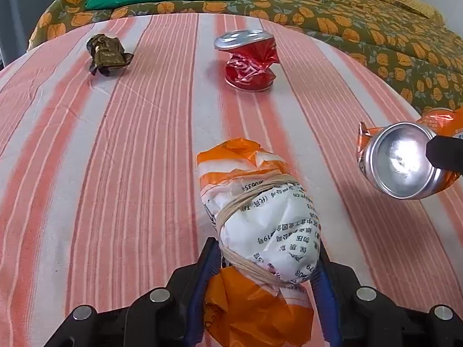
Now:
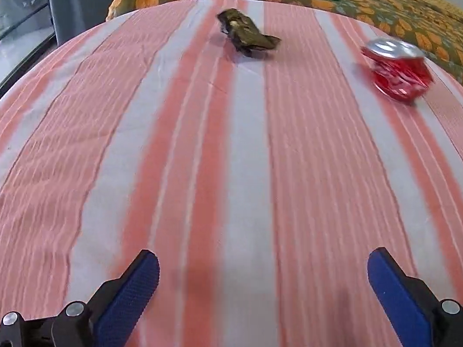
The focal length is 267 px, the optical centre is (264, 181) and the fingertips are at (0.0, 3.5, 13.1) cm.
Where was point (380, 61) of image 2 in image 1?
[233, 54]
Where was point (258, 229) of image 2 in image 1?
[63, 230]
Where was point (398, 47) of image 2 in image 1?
[241, 36]
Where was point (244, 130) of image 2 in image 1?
[76, 147]
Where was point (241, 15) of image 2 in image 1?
[106, 39]
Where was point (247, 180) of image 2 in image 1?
[67, 188]
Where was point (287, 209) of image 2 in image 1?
[87, 213]
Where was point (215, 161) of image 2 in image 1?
[50, 176]
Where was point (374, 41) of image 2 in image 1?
[224, 36]
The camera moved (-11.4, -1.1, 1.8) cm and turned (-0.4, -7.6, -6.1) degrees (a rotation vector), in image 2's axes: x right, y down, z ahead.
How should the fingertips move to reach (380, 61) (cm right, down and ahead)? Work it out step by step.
Same point in image 1: (233, 54)
Lens distortion: too large to triangulate
Depth ≈ 25.5 cm
Right of the camera ≈ 12.9 cm
Down from the camera ≈ -13.4 cm
From the fingertips = (right, down, depth) - fingertips = (12.9, -13.4, 25.5) - (0.0, 3.5, 13.1) = (12.9, -16.9, 12.4) cm
Would closing now pinch that exact spot? no
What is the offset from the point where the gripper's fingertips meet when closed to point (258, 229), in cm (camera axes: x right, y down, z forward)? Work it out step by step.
Same point in image 1: (63, 230)
Lens distortion: too large to triangulate
Depth ≈ 14.0 cm
Right of the camera = (x - centre x) × depth / focal length = (258 - 264) × 14.0 / 267 = -0.3 cm
Down from the camera = (y - centre y) × depth / focal length = (229 - 181) × 14.0 / 267 = 2.5 cm
From the fingertips = (right, down, depth) - fingertips = (-0.3, 2.5, 14.0) - (0.0, 3.5, 13.1) = (-0.3, -1.0, 0.9) cm
Would closing now pinch that exact spot? maybe
